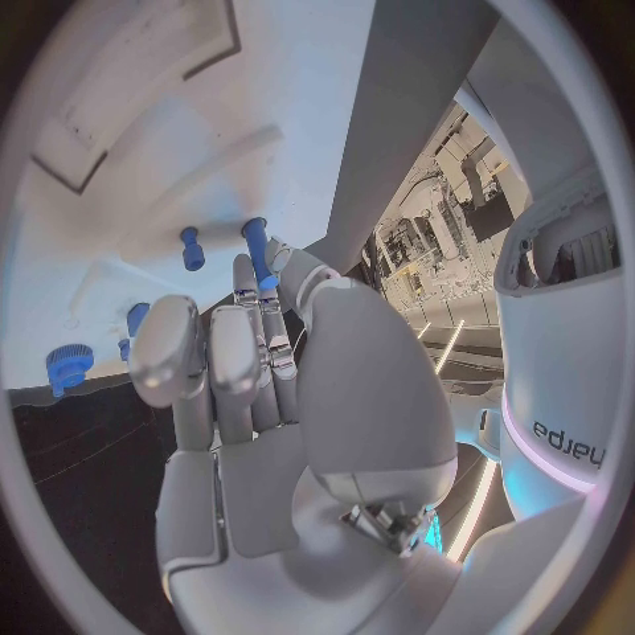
- What is the true 3D distance from point (x=238, y=200) to point (x=261, y=214)? Give it in m.
- roughly 0.028 meters
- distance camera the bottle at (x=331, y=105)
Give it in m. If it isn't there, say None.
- None
- What's farther from the viewpoint: point (x=295, y=134) or point (x=347, y=269)?
- point (x=347, y=269)
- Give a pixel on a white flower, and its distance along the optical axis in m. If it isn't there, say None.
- None
- which one is more distant point (x=408, y=212) or the blue pin at (x=258, y=250)
If it isn't there, say None.
- point (x=408, y=212)
